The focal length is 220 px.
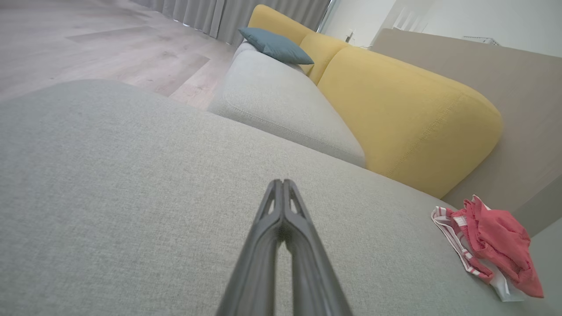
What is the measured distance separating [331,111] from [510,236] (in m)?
0.76

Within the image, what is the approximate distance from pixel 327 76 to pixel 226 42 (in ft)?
8.16

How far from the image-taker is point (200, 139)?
1.095ft

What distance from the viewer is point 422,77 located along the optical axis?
29.67 inches

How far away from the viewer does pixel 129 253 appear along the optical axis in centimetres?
17.2

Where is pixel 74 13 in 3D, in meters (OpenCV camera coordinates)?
(-1.619, -1.211, 1.569)

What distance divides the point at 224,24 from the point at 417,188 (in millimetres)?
3517

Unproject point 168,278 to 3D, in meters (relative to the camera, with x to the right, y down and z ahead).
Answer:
(-0.091, 0.090, 0.172)

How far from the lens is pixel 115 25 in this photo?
173.5cm

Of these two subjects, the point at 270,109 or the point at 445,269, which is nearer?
the point at 445,269

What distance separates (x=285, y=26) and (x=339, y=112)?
1.91 m

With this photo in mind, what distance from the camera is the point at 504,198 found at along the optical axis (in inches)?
25.88

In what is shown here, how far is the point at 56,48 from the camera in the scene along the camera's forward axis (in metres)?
1.06

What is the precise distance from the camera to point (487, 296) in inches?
12.97

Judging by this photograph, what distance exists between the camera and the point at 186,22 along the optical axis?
3067 millimetres

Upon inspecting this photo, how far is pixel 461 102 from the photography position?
0.61m

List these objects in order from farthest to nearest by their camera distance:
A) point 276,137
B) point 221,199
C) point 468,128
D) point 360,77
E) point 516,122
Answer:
point 360,77 > point 516,122 > point 468,128 > point 276,137 > point 221,199

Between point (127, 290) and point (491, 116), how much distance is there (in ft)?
3.06

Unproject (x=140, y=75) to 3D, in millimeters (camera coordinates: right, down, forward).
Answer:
(-827, -546, 1241)

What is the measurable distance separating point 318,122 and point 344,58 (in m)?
0.86

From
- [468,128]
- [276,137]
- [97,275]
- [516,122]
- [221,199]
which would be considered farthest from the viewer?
[516,122]

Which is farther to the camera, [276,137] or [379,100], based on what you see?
[379,100]

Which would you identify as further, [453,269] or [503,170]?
[503,170]
